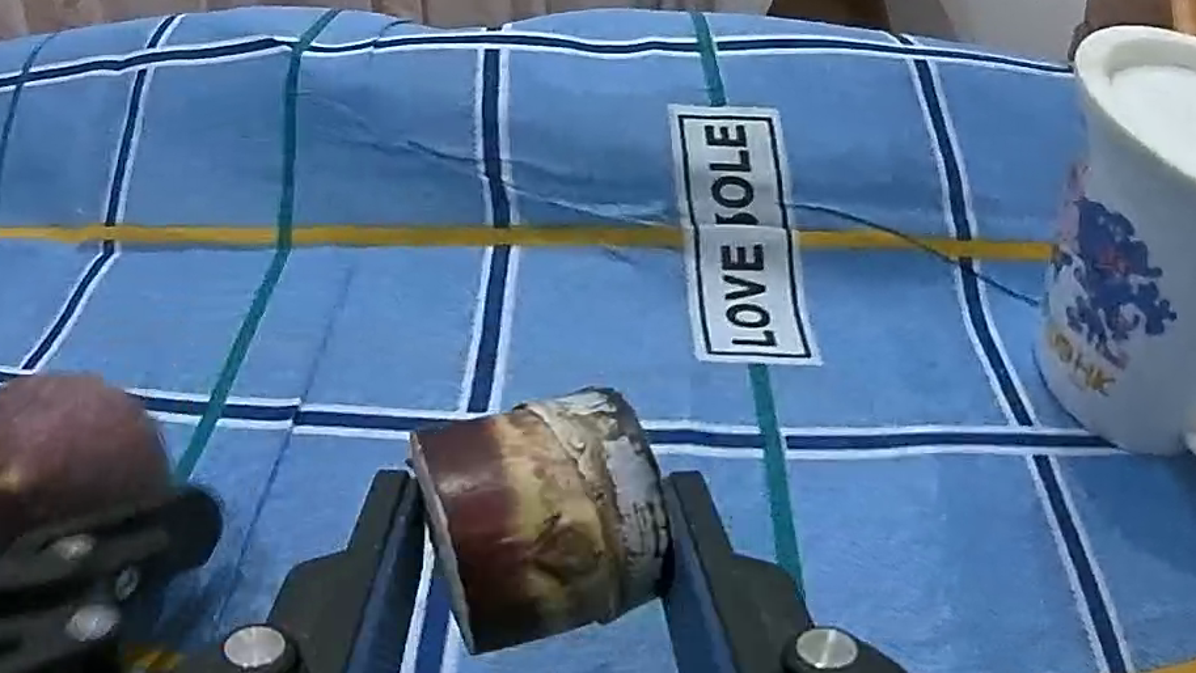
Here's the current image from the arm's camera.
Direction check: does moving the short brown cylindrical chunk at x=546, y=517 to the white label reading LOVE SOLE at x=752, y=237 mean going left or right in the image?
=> Right
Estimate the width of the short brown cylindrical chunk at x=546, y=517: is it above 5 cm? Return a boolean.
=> False
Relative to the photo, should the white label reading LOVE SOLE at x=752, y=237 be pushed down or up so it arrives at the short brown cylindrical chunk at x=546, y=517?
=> Down
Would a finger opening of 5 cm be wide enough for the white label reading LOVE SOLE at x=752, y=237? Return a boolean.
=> True
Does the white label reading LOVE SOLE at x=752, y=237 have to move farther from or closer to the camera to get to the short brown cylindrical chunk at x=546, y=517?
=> Closer
